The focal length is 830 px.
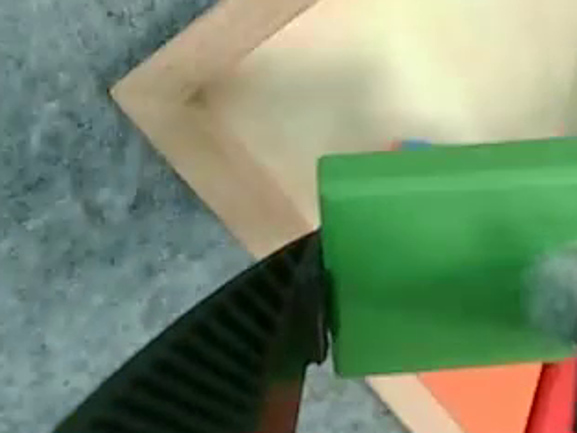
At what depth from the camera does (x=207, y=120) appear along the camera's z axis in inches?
6.05

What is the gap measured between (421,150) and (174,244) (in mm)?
70

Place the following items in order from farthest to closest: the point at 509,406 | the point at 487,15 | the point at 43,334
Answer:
the point at 43,334, the point at 509,406, the point at 487,15

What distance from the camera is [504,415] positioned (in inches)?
6.61

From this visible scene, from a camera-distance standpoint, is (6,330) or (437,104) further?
(6,330)

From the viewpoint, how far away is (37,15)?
0.506 ft

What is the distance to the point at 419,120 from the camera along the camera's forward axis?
0.151m

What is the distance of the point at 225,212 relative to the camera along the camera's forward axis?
0.517 feet

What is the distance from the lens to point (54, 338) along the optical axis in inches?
7.36

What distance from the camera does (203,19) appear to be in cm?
14.1

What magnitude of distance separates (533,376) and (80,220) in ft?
0.311

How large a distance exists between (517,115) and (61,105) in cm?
8.5

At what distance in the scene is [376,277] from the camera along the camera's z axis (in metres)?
0.121

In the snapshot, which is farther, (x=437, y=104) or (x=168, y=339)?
(x=437, y=104)

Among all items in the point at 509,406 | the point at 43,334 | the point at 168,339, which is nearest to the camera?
the point at 168,339

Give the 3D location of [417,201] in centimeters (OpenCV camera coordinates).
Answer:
(1.8, -0.2, 11.4)

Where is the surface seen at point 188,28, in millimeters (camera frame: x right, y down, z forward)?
(-17, -32, 142)

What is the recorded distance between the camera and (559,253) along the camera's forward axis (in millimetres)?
115

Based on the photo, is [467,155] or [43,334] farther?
[43,334]

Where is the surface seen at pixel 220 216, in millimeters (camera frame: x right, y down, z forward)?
(-13, 0, 158)
